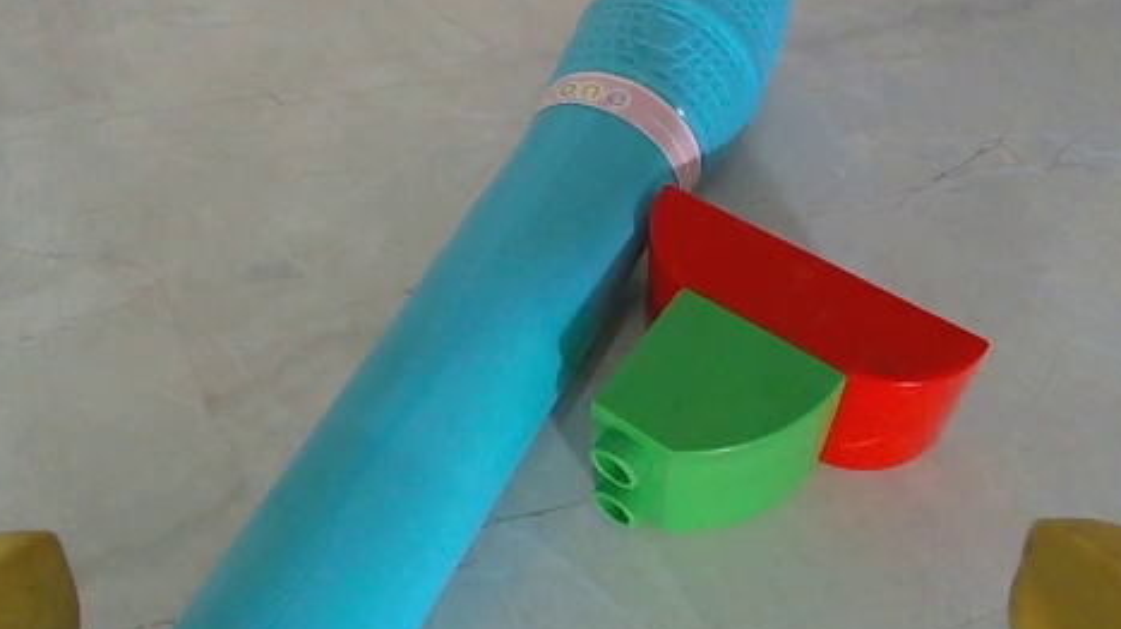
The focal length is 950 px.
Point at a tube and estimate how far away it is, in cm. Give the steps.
Pixel: (493, 440)
Endpoints: (383, 338), (531, 437)
Span in the image = √((531 − 383)² + (437 − 338)²) = 178 px
Physical span ≈ 3.1 cm
Distance = focal length × physical span ÷ span in the image = 950 × 3.1 ÷ 178 = 16.5 cm
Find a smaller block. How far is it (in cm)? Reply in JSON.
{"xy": [718, 409], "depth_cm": 15.2}
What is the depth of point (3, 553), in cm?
8.5
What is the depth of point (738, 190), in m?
0.224
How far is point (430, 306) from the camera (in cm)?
16.6
